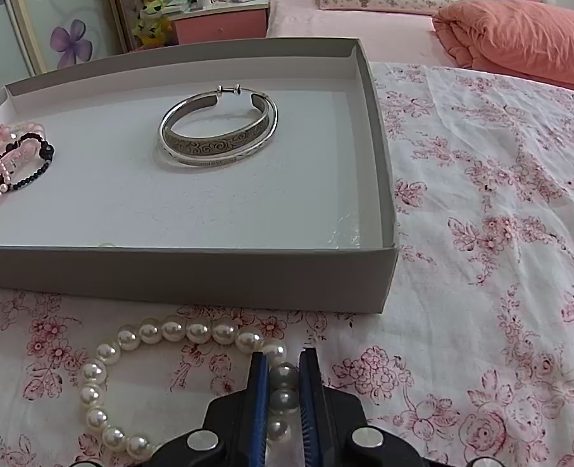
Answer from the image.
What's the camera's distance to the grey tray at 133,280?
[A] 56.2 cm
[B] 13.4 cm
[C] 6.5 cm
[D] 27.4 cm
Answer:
B
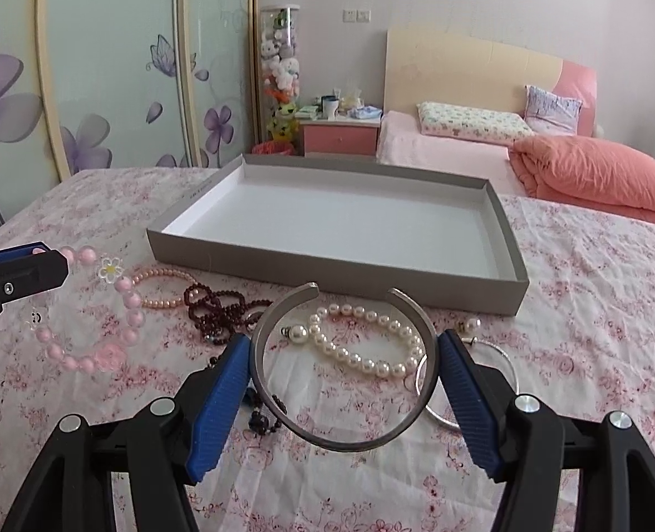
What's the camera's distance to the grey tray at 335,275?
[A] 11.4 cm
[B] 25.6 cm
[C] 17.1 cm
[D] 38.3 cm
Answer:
B
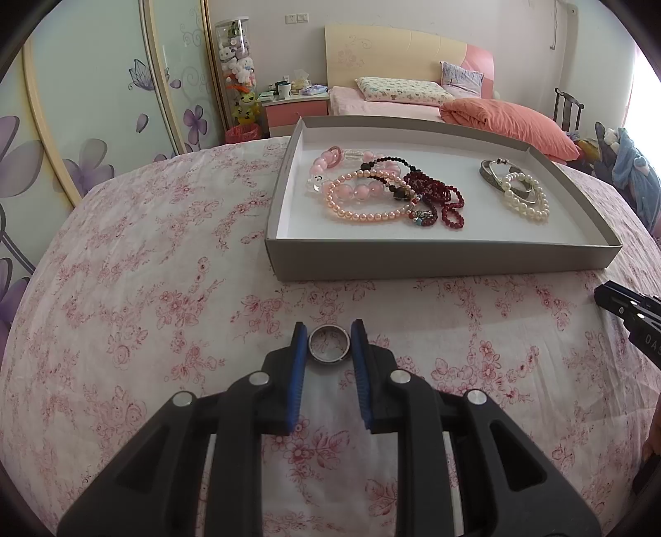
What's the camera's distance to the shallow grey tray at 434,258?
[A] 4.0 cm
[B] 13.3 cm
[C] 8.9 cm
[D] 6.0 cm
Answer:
B
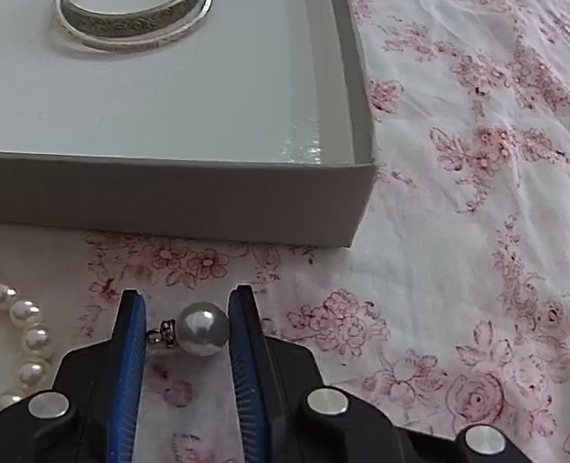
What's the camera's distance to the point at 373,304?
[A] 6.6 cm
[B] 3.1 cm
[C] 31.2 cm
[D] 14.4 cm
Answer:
D
